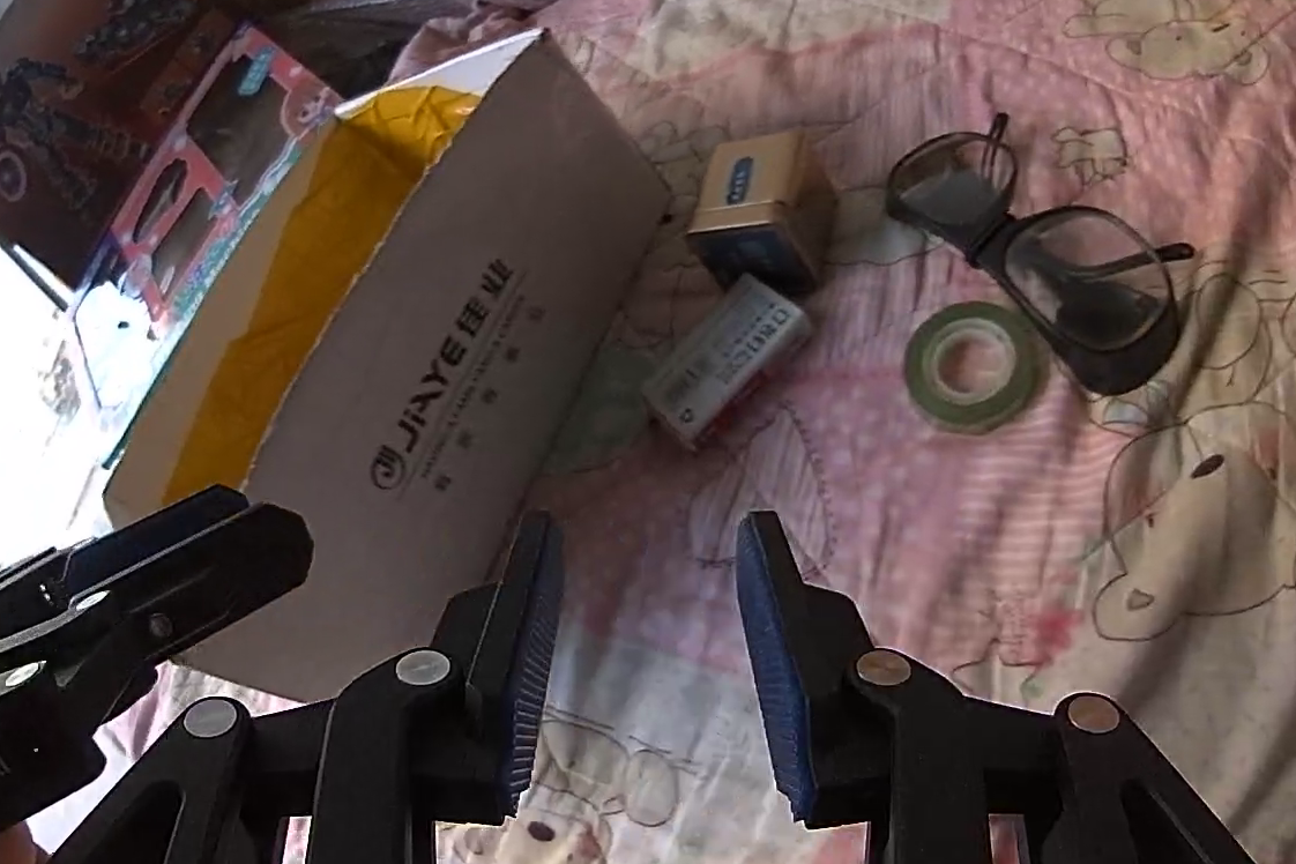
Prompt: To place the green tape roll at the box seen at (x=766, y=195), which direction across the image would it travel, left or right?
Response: left

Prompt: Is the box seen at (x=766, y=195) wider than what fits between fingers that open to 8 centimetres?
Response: no

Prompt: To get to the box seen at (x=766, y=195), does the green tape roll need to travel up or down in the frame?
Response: up

